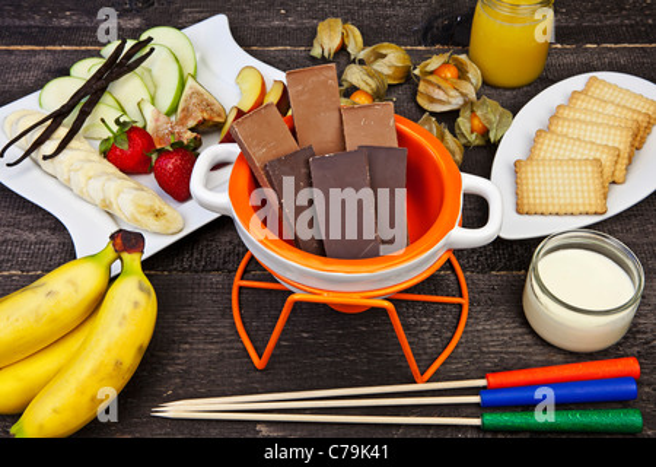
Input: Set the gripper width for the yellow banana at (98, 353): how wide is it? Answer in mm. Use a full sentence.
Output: The real-world width of the yellow banana at (98, 353) is close to 37 millimetres.
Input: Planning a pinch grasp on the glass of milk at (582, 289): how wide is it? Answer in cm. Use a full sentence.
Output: The width of the glass of milk at (582, 289) is 7.7 centimetres.
